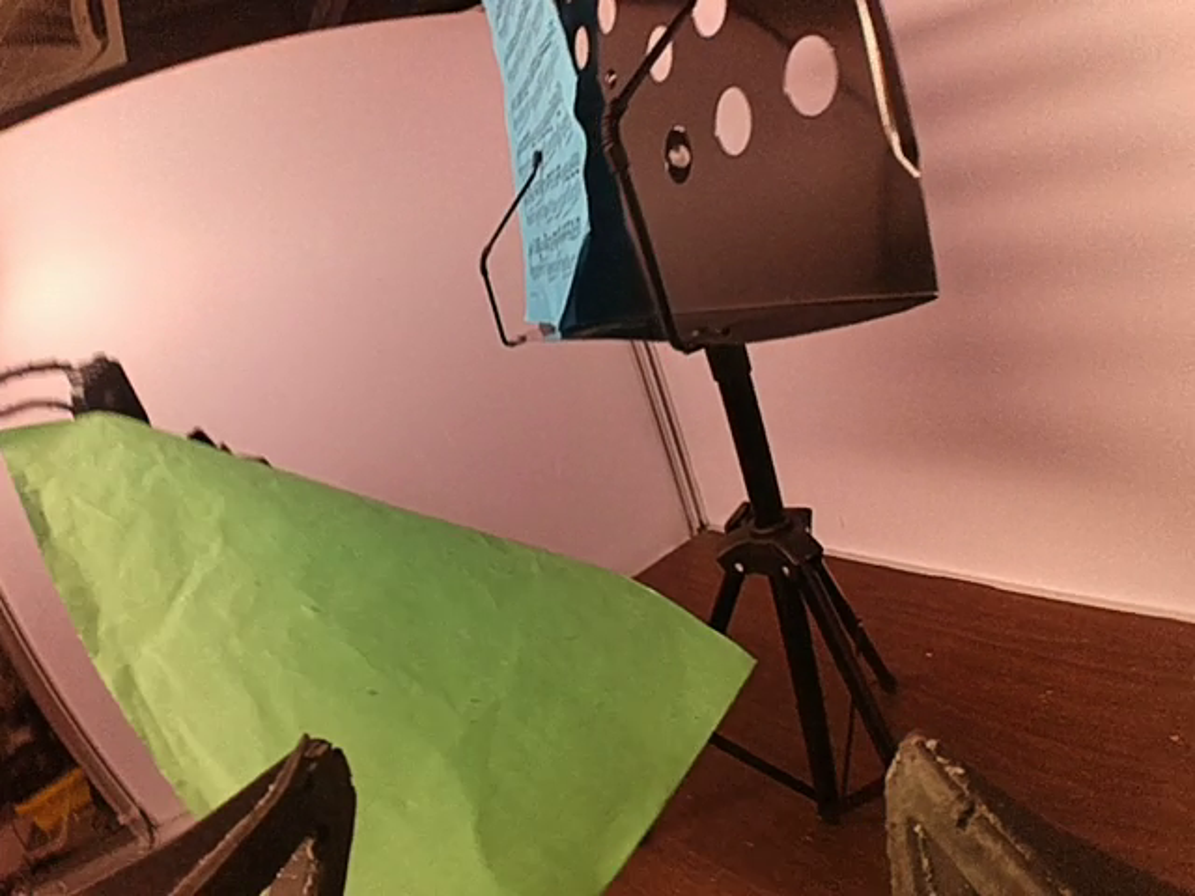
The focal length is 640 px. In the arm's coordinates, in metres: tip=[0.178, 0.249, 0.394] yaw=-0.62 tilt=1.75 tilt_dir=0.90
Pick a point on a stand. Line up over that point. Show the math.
Stand: at (770, 540)
Where the gripper would land: below the image
Gap right in the image ≈ 0.062 m
Gap up in the image ≈ 0.252 m
Image right, in the arm's axes = (cos(yaw), sin(yaw)) = (cos(-0.62), sin(-0.62)) = (0.814, -0.581)
Image up, in the arm's axes = (-sin(yaw), cos(yaw)) = (0.581, 0.814)
Move = gap right × image right + gap up × image up = 0.062 × (0.814, -0.581) + 0.252 × (0.581, 0.814) = (0.197, 0.169) m
New position = tip + move = (0.178, 0.249) + (0.197, 0.169) = (0.375, 0.418) m
Distance to move = √(0.197² + 0.169²) = 0.260 m
Already lined up (within 0.02 m)? 0.260 ≥ 0.02, so no
